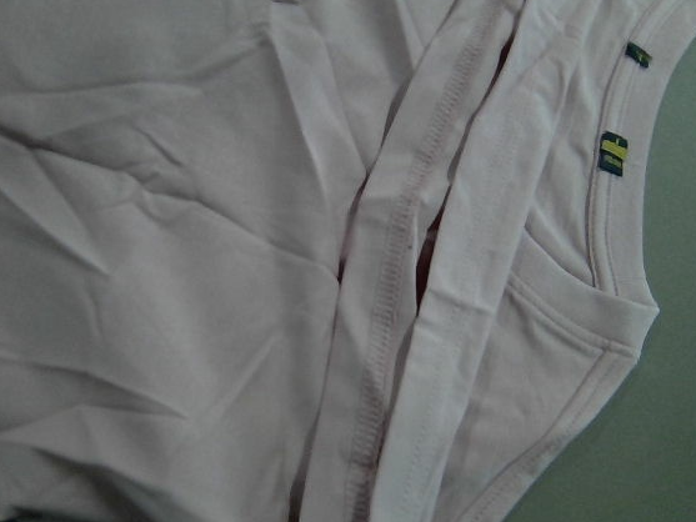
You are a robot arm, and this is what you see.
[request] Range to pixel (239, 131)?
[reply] approx. 20.1 centimeters
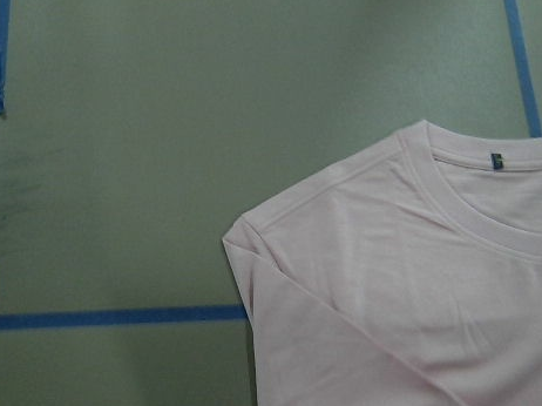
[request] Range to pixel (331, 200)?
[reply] approx. 40.1 centimeters
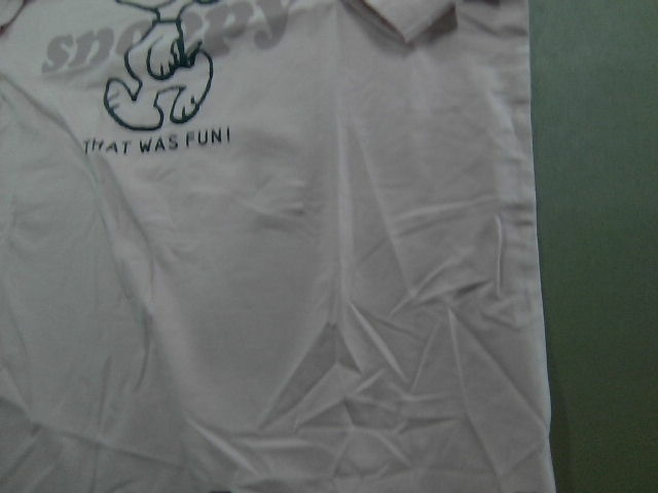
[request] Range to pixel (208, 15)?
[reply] approx. 33.5 centimeters
